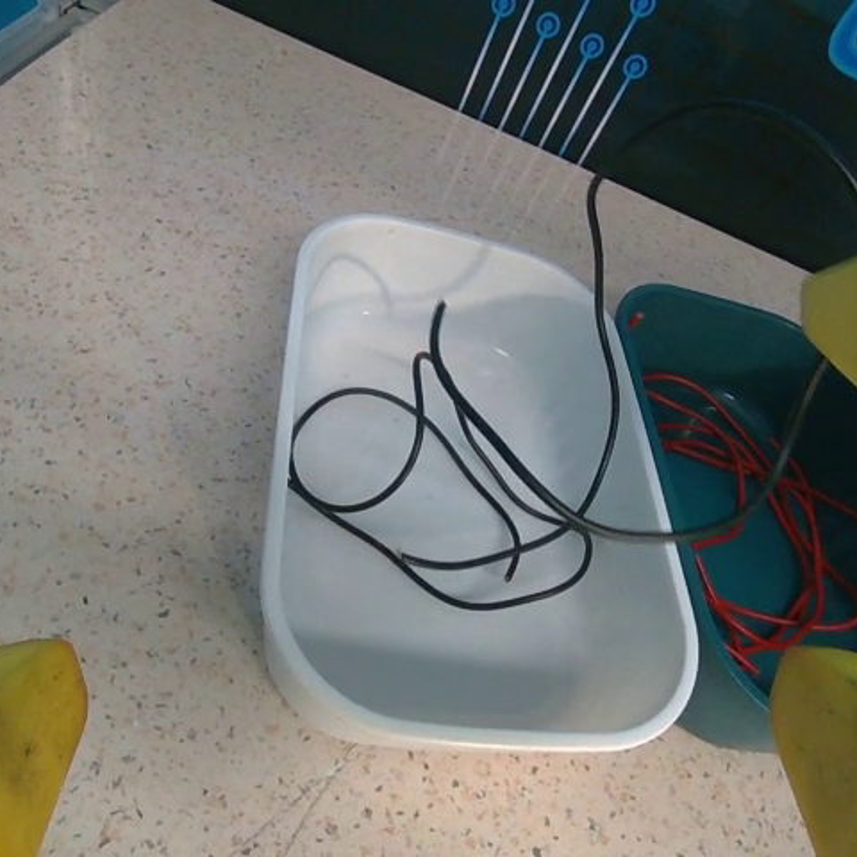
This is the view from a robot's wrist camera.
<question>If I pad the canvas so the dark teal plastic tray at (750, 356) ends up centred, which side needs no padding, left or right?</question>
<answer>Left.</answer>
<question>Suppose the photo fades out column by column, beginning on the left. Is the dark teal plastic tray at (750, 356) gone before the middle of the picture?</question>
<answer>No.</answer>
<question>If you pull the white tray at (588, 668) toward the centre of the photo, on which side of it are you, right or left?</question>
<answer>Left.</answer>
